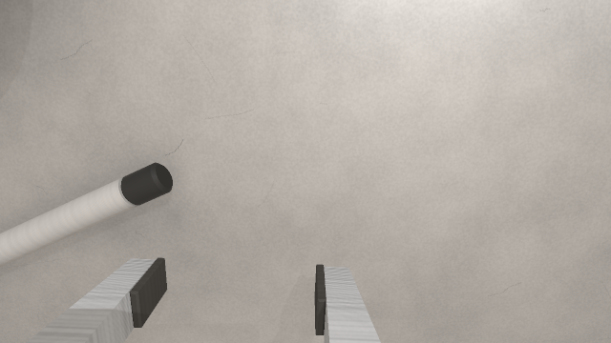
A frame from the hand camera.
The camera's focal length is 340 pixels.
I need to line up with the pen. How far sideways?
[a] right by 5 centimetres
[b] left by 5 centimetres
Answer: [b] left by 5 centimetres
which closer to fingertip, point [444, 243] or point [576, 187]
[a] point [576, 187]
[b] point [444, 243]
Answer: [b] point [444, 243]
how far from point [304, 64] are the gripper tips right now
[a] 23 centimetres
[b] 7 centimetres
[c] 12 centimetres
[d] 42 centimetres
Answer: [b] 7 centimetres
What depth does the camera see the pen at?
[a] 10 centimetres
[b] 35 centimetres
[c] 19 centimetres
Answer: [a] 10 centimetres
